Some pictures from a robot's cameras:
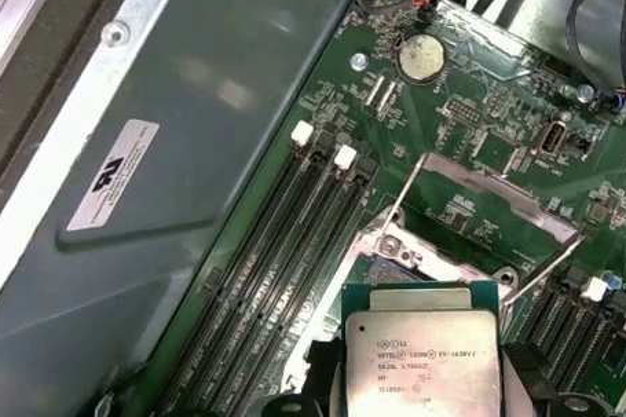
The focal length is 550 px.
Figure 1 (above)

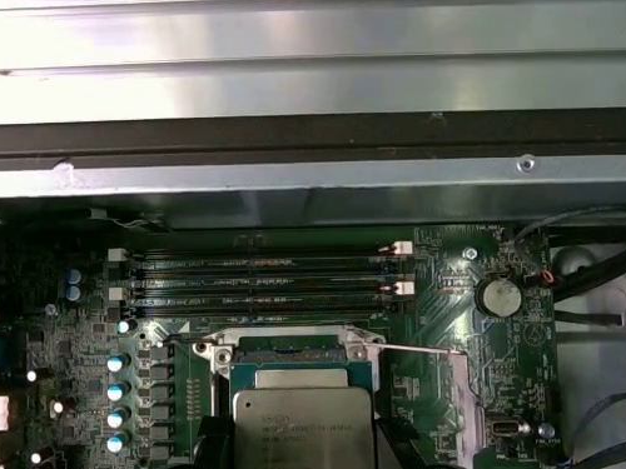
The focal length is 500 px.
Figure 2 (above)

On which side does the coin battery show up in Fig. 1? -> right
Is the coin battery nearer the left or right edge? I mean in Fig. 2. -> right
